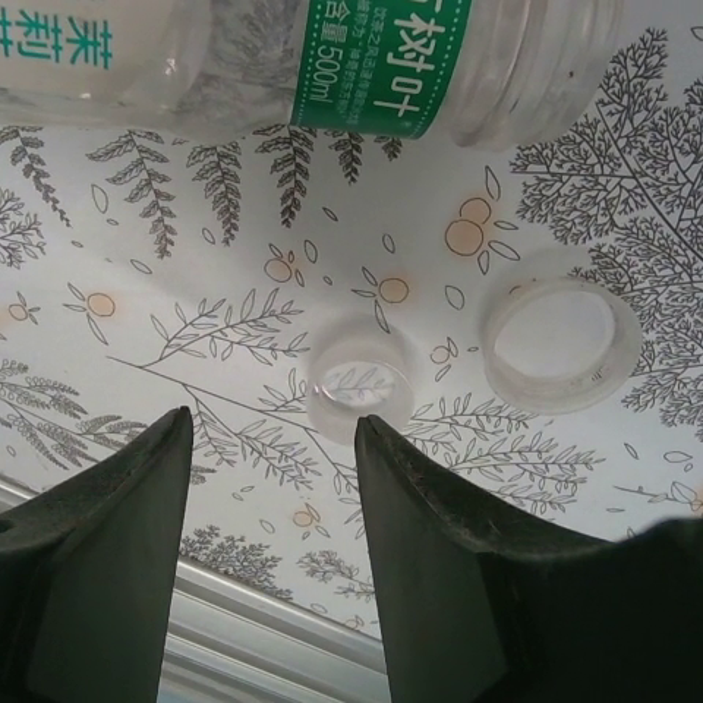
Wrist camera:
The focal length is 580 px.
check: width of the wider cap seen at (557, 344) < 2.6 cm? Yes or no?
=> No.
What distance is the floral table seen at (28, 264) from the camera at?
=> 17.4 cm.
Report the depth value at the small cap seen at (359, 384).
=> 18.5 cm.
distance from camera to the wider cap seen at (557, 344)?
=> 16.7 cm.
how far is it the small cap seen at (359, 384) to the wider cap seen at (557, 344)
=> 5.9 cm.
